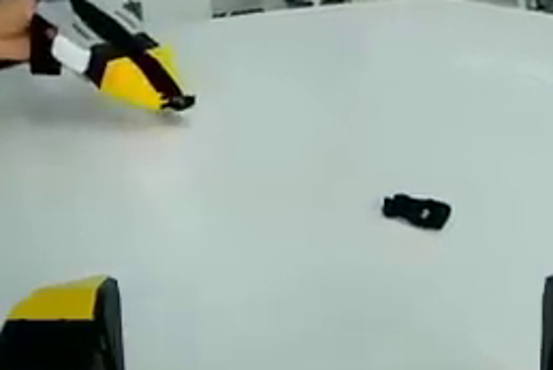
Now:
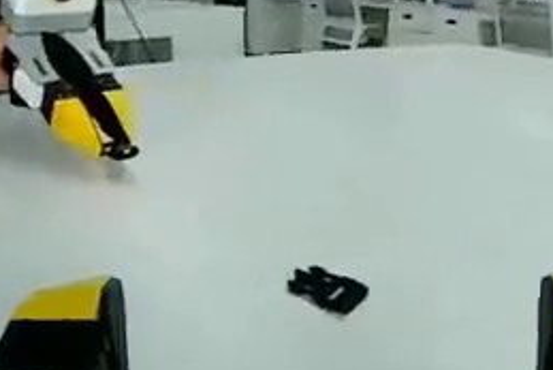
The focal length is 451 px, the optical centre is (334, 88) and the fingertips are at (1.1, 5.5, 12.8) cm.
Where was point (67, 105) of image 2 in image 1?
[118, 65]
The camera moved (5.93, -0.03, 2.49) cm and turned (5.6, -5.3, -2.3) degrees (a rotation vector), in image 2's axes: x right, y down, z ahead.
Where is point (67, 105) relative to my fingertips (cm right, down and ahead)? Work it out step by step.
Match in image 1: (118, 65)
Lens distortion: too large to triangulate
Depth by eye ≈ 28.0 cm
Right of the camera ≈ -19.0 cm
Down from the camera ≈ 1.2 cm
Offset = (right, down, depth) − fingertips = (-19.0, 1.2, 28.0) − (1.1, 5.5, 12.8) = (-20.1, -4.3, 15.2) cm
Would closing now pinch that exact spot? no
